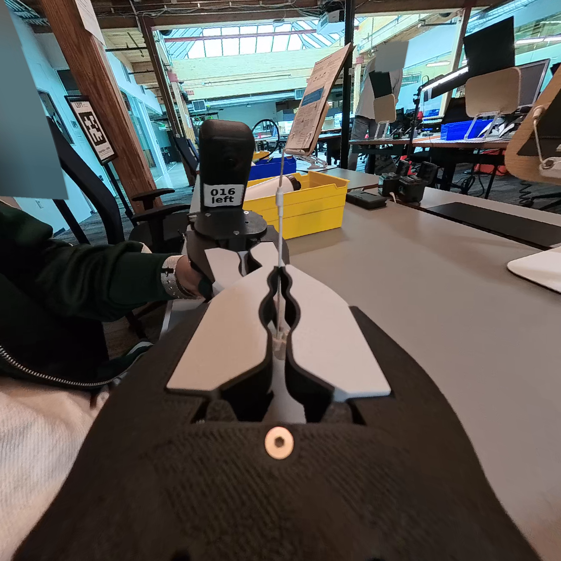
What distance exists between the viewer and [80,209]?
3906 mm

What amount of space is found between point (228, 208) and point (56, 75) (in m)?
6.52

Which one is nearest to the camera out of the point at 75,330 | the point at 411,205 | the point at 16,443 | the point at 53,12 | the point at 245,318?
the point at 245,318

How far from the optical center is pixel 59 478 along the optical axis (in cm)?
19.4

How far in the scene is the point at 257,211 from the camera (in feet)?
1.53

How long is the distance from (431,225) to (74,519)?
60.2 cm

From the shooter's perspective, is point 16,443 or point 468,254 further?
point 468,254

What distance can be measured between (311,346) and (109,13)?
6759 mm

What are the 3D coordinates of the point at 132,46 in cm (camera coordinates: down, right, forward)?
(-488.7, -309.4, 491.2)

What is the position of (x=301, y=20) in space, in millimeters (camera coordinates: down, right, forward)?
(-5428, 430, 4915)

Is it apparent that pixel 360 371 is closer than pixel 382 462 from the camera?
No

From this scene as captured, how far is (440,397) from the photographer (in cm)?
6.4

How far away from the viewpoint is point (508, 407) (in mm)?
188

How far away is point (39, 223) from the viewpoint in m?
0.31

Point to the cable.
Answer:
(280, 218)

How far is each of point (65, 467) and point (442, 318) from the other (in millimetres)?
397

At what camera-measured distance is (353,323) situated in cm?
8.9

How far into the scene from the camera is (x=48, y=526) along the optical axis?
0.04 meters
